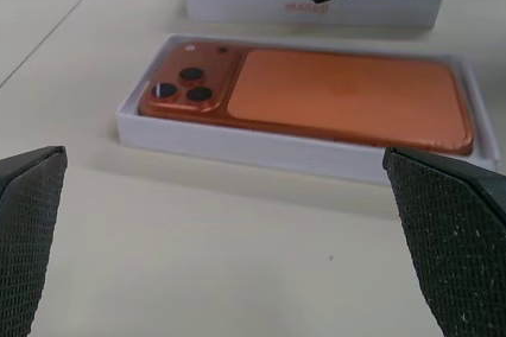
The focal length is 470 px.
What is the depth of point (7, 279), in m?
0.070
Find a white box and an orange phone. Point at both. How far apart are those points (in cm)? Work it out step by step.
White box: pixel (302, 154), depth ≈ 22.1 cm
Orange phone: pixel (346, 97), depth ≈ 23.9 cm
Difference in the image plane ≈ 3.9 cm
Depth difference = 23.9 - 22.1 = 1.8 cm
Distance = √(difference in the image plane² + depth difference²) = √(3.9² + 1.8²) = 4.3 cm
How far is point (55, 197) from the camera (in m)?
0.097
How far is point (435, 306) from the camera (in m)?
0.082
